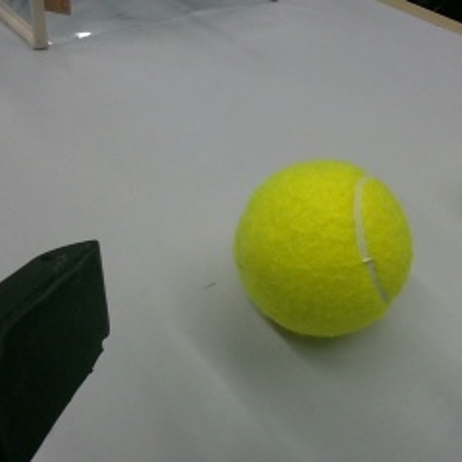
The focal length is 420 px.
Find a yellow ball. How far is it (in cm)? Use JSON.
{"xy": [322, 243], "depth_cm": 13.0}
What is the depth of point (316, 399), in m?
0.16
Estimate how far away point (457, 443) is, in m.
0.15
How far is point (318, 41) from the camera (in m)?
0.38
